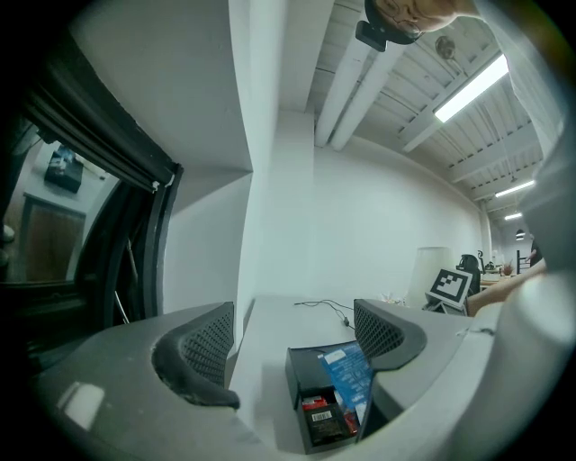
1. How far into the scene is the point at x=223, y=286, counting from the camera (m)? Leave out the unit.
0.377
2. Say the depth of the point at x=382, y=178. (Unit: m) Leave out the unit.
1.445
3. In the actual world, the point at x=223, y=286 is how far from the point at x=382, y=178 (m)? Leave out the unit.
1.929
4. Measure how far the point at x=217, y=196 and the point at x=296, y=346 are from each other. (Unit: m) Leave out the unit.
0.588
